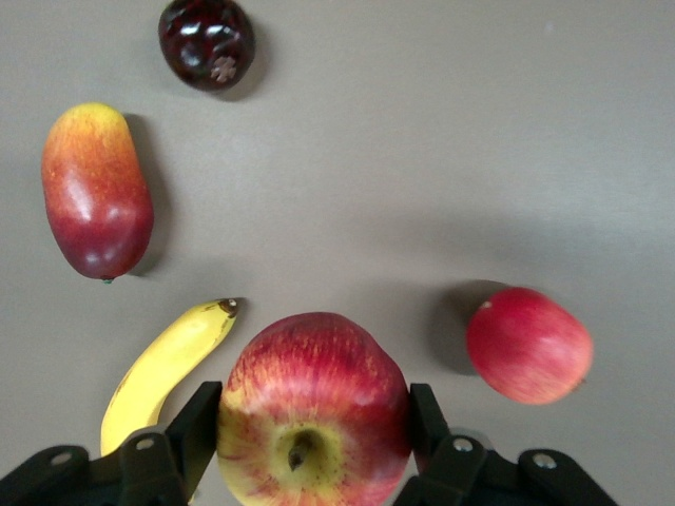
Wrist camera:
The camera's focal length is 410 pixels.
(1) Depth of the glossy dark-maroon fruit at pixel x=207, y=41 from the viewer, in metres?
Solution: Roughly 0.252 metres from the viewpoint.
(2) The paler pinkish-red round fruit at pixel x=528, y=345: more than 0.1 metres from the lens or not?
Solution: Yep.
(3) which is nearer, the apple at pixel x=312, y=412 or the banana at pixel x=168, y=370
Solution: The apple is nearer.
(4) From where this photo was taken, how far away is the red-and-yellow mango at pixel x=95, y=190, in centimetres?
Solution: Around 26.5 centimetres.
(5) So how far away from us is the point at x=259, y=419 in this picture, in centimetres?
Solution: The camera is 12.8 centimetres from the point at x=259, y=419.
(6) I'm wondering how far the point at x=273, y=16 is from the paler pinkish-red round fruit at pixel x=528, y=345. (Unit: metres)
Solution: Looks like 0.286 metres.
